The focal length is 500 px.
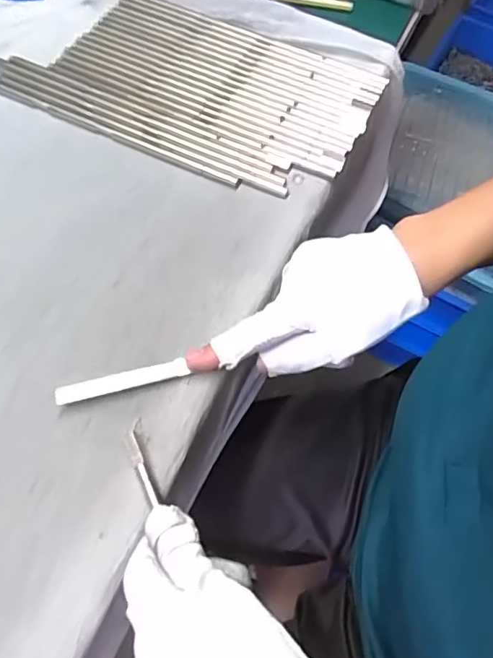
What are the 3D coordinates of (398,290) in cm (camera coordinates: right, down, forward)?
(8.8, -2.2, 29.0)

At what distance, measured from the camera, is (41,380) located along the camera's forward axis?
0.985 feet

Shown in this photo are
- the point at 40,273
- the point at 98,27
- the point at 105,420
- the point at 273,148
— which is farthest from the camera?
the point at 98,27

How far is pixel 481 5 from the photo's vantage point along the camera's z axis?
133.3 cm

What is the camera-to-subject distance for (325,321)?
29.6cm

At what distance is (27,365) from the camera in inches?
11.94

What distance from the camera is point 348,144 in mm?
388

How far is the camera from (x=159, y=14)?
44.8 centimetres

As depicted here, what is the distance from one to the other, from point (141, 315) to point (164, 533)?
0.434 ft

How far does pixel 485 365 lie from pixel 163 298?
197 mm

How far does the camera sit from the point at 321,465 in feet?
1.38

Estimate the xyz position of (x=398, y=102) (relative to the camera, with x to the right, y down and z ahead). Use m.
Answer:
(0.145, -0.216, 0.471)

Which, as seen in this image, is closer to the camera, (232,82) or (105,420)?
(105,420)

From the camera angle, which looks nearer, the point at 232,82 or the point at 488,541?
the point at 488,541

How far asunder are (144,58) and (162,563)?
38.8cm

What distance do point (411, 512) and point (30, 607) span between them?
189 mm

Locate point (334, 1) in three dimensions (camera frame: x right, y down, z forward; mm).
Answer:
(84, -313, 473)

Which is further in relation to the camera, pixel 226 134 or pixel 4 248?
pixel 226 134

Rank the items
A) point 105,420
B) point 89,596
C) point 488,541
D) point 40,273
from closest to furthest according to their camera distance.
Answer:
point 488,541, point 89,596, point 105,420, point 40,273

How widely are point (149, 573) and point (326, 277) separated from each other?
0.19m

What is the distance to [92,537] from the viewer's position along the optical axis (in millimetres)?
266

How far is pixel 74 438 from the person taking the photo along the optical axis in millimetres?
289

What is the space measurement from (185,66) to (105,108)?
8.0 centimetres
